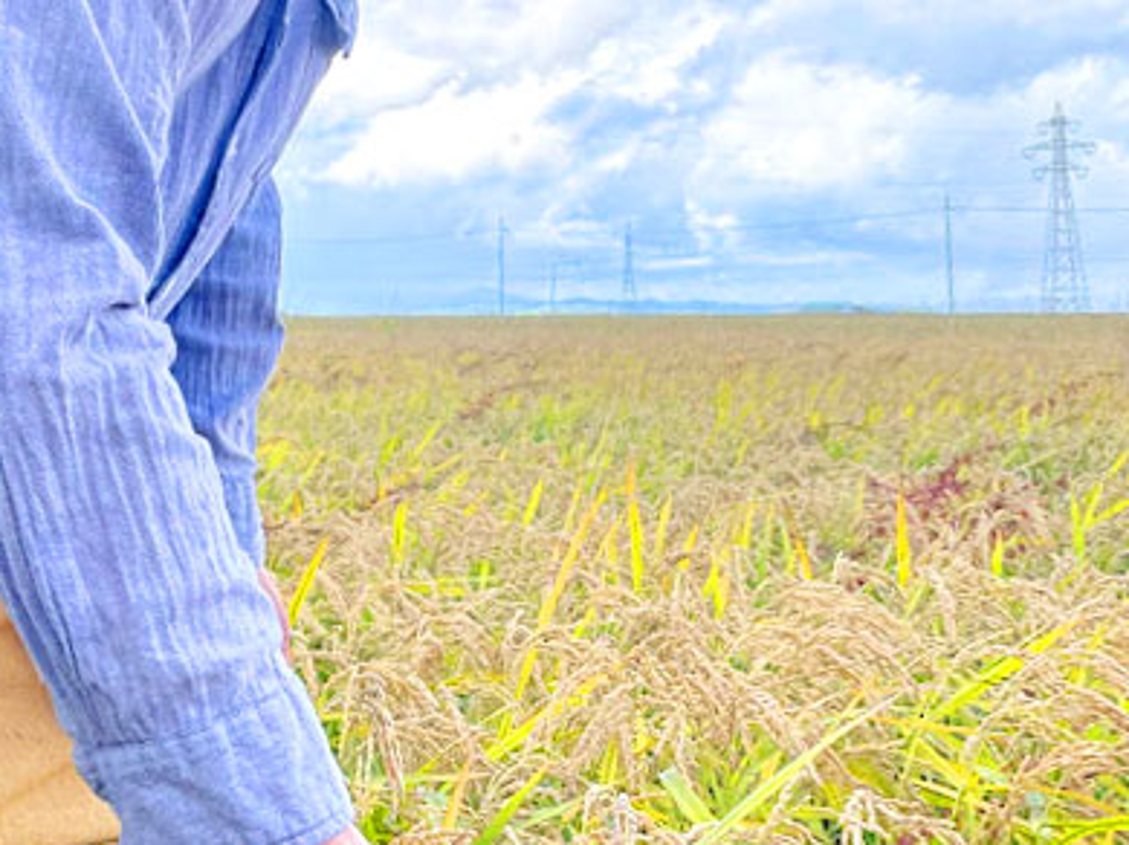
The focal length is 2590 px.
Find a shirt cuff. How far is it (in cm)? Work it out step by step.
Position in the image: (224, 791)
Opposite edges: (120, 820), (334, 759)
Apparent size = sqrt((334 - 120)^2 + (820 - 759)^2) = 223 px
True size: about 10.3 cm
Depth = focal length * true size / apparent size = 2590 * 10.3 / 223 = 119.6 cm
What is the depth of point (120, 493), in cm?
117.3
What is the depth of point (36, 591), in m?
1.174
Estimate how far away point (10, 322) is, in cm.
114.5
